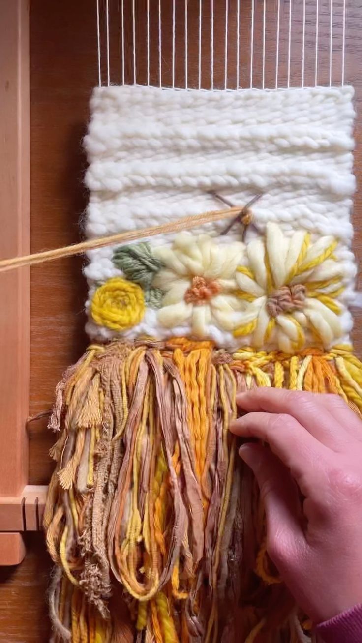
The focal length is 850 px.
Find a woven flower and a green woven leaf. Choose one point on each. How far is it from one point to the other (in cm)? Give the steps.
Woven flower: pixel (289, 290), depth ≈ 60.6 cm
Green woven leaf: pixel (137, 263), depth ≈ 61.2 cm
Gap across the image ≈ 11.0 cm
Depth gap = 61.2 − 60.6 = 0.6 cm
Total distance = √(gap across the image² + depth gap²) = √(11.0² + 0.6²) = 11.0 cm
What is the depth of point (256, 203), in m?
0.613
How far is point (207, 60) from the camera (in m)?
0.638
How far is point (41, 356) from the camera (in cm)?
64.3
